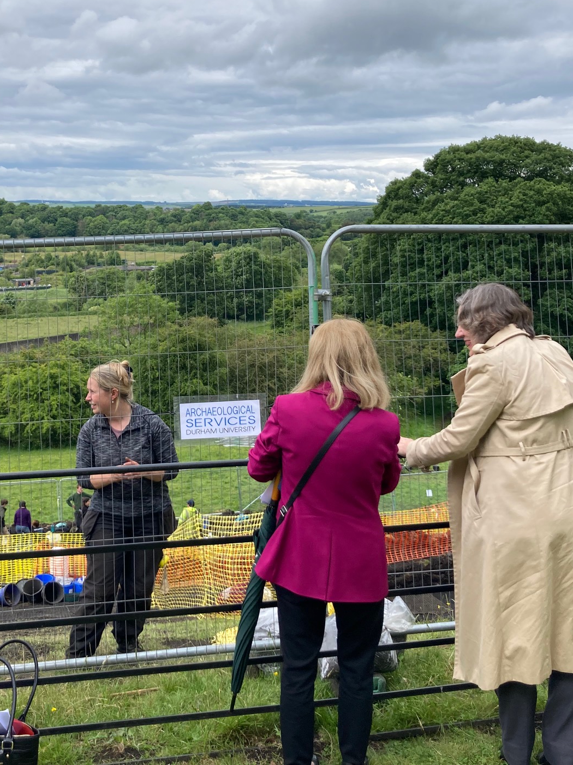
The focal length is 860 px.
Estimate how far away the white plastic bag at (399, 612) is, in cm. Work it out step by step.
Edge pixels: (399, 595), (399, 632)
Actual span ≈ 19.7 cm
Apparent span = 632 − 595 = 37 px
Distance = focal length × actual span ÷ apparent span = 860 × 19.7 ÷ 37 = 457.9 cm
